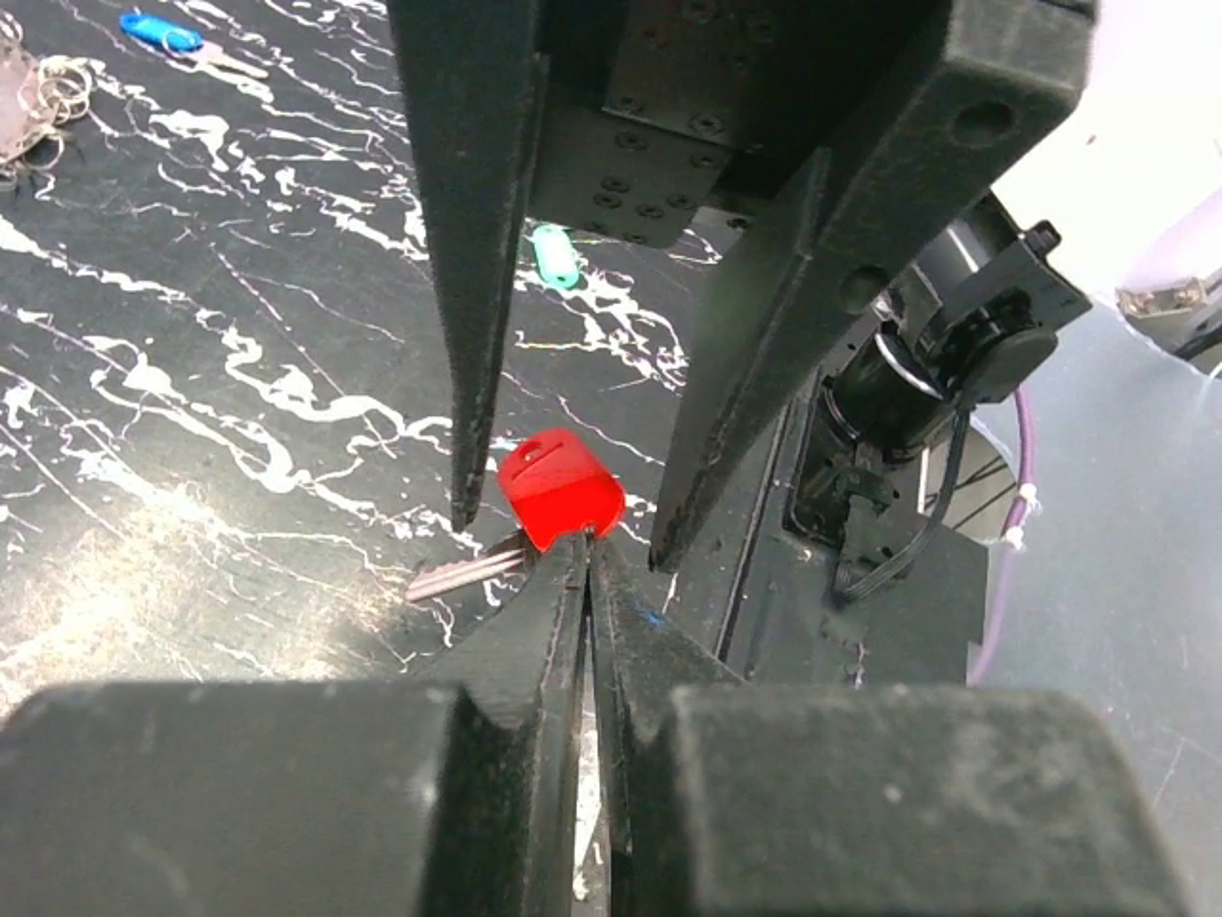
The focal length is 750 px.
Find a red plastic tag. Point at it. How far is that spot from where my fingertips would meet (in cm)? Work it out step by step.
Where the fingertips would meet: pixel (587, 556), depth: about 14.9 cm
Red plastic tag: pixel (562, 491), depth: about 16.1 cm
Ahead = object depth - fingertip depth = 16.1 - 14.9 = 1.2 cm
Right of the fingertips: about -0.6 cm
Down from the fingertips: about -1.2 cm
Straight-line distance = sqrt(ahead^2 + right^2 + down^2) = sqrt(1.2^2 + (-0.6)^2 + (-1.2)^2) = 1.8 cm
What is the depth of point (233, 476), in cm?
31.8
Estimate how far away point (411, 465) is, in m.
0.345
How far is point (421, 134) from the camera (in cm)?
11.2
